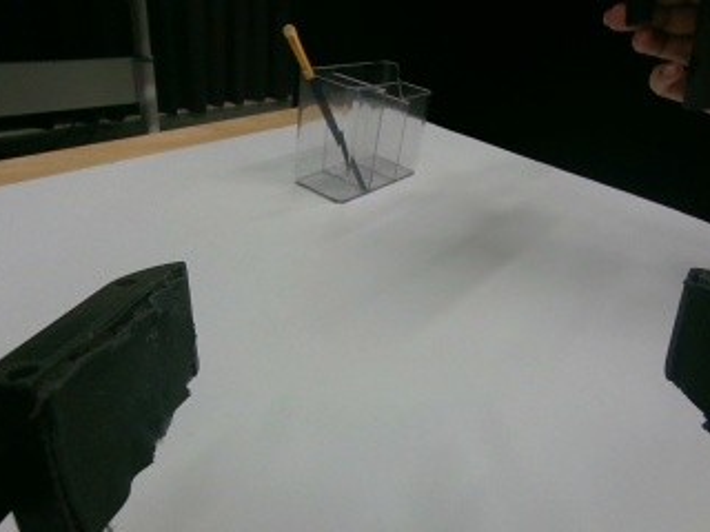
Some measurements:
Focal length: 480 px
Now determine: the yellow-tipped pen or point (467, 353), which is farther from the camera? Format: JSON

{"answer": "yellow-tipped pen"}

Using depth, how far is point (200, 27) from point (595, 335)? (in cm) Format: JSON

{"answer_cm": 251.4}

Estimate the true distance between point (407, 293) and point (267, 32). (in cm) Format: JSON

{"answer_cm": 266.8}

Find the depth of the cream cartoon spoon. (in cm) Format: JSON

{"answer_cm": null}

